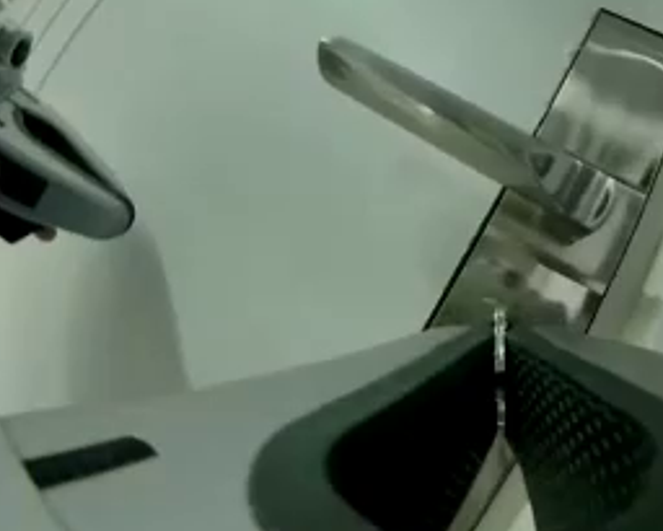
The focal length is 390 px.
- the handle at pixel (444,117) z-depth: 125 mm
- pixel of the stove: not in the image
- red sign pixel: no red sign in this image
